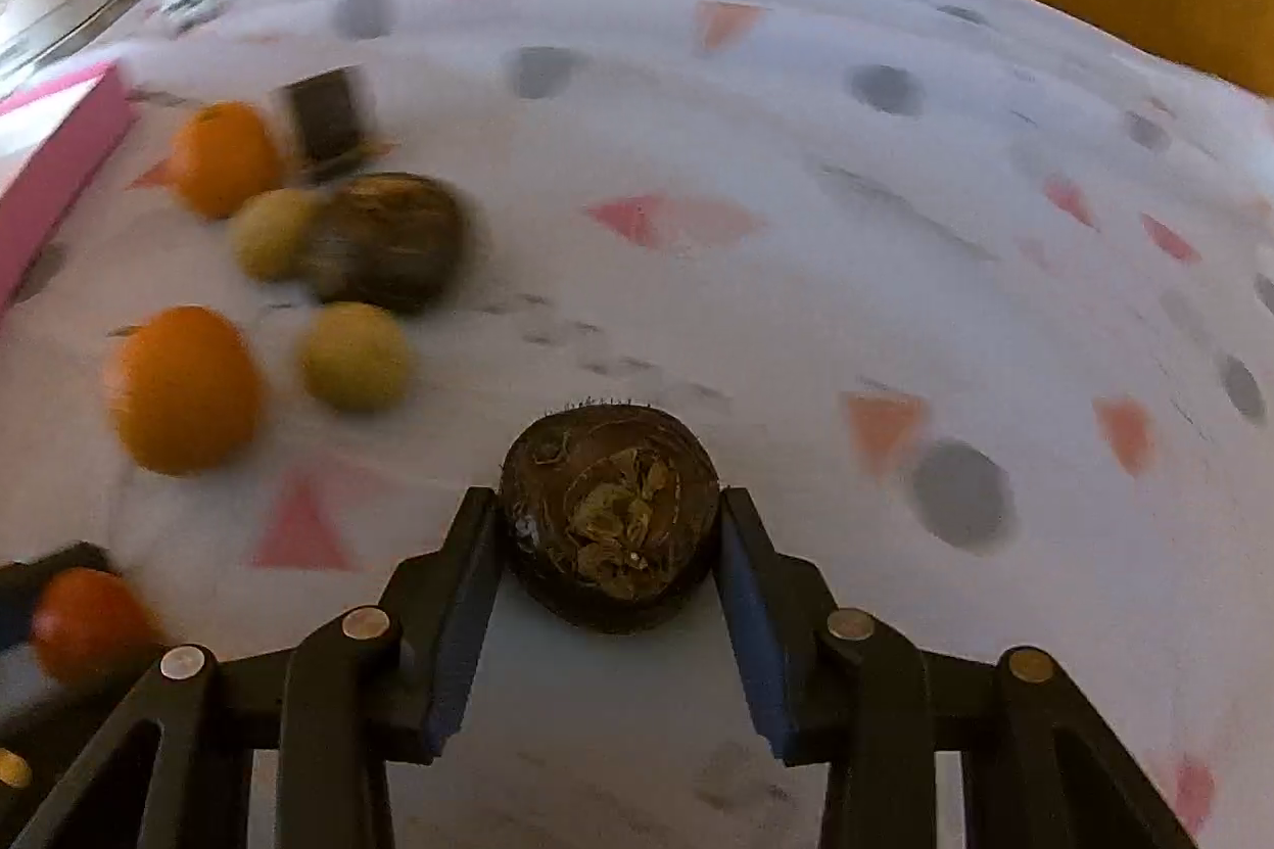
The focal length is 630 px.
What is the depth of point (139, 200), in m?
0.186
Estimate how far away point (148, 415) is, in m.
0.107
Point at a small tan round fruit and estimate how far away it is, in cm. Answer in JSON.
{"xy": [355, 354], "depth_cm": 13.1}
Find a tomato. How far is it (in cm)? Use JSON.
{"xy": [99, 625], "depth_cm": 8.5}
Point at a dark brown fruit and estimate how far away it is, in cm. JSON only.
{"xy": [610, 491], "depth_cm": 10.3}
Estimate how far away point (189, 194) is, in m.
0.169
